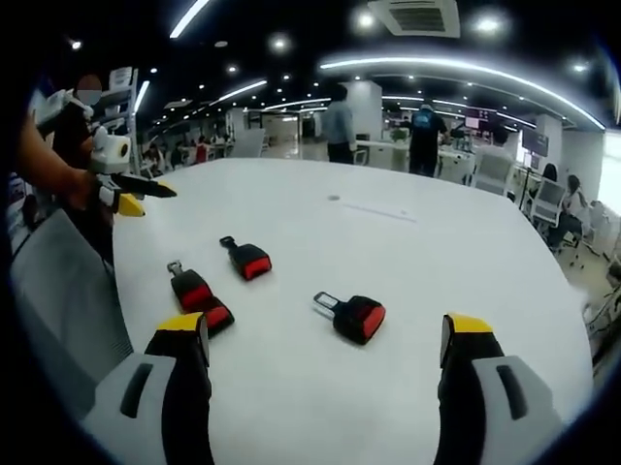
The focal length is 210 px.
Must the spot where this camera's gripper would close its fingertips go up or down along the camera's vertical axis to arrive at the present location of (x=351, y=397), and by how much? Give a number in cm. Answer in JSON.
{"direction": "down", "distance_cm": 9.8}

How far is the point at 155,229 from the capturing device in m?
0.480

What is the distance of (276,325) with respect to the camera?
8.95 inches

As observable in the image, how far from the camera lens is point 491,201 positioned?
2.167ft

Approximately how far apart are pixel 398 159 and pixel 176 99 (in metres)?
6.042

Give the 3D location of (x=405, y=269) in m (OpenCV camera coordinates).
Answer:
(0.147, 0.068, 0.316)

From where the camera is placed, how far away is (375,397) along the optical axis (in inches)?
5.49

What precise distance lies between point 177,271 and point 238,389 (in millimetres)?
252

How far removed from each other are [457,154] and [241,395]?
3.628m

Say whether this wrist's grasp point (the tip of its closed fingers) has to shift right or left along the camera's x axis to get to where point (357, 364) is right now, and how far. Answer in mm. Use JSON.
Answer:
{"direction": "right", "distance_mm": 38}

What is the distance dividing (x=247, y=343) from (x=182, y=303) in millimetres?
104

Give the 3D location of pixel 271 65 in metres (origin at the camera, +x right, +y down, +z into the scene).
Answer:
(-1.145, -4.077, 3.807)

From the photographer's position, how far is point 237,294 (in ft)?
0.896

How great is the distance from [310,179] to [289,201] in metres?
0.292

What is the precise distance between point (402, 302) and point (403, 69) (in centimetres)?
541.3

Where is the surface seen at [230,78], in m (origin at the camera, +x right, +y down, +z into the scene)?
(-2.331, -4.037, 4.049)

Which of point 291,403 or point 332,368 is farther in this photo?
point 332,368

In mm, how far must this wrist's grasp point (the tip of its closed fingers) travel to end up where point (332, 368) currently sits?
96

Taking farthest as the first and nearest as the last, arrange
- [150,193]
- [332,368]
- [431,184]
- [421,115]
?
[421,115] > [431,184] > [150,193] > [332,368]

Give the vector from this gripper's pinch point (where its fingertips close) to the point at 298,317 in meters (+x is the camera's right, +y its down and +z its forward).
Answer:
(-0.028, 0.050, 0.115)

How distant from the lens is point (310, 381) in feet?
0.530

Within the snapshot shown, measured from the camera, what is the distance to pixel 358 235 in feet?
1.386

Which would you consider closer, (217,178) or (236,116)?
(217,178)

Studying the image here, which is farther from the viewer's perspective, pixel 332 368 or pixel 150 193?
pixel 150 193

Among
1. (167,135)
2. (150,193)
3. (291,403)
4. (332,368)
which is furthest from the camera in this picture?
(167,135)

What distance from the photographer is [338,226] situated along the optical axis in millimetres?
468

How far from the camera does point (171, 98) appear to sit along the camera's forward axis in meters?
3.796
